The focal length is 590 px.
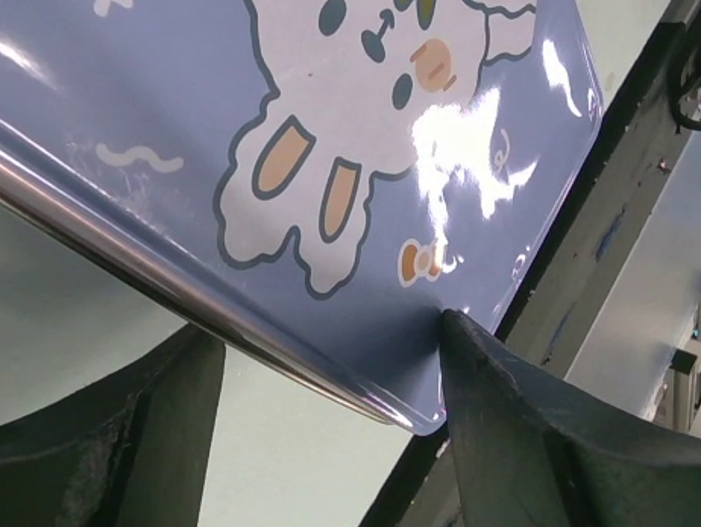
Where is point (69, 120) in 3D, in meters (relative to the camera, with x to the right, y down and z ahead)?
(-0.036, -0.018, 0.074)

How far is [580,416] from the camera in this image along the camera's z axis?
8.2cm

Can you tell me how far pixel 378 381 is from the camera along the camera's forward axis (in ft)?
0.44

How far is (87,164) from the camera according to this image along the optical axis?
0.08m

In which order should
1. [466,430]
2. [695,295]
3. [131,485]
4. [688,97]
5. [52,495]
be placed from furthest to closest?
1. [695,295]
2. [688,97]
3. [466,430]
4. [131,485]
5. [52,495]

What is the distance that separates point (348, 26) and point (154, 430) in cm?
7.5

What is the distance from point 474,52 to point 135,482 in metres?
0.11

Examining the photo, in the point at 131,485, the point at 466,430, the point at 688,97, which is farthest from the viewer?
the point at 688,97

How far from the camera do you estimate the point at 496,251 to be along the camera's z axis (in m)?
0.16

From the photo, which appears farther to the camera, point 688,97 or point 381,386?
point 688,97

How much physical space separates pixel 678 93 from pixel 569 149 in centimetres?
30.8

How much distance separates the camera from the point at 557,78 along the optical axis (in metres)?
0.16

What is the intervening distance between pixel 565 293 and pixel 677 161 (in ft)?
0.63

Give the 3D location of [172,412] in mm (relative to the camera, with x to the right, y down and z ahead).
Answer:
(-31, 26, 103)

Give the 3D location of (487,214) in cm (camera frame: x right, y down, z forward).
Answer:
(3.6, -1.3, 15.4)

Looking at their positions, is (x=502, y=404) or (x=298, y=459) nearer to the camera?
(x=502, y=404)

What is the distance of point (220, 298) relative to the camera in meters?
0.10

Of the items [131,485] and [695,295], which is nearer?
[131,485]

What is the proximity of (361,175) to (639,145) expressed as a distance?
1.150 feet

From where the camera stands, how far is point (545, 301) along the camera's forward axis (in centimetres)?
36.1

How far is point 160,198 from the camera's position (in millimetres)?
86

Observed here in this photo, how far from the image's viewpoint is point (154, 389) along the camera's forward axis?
0.09 metres

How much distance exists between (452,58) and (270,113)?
0.162 feet
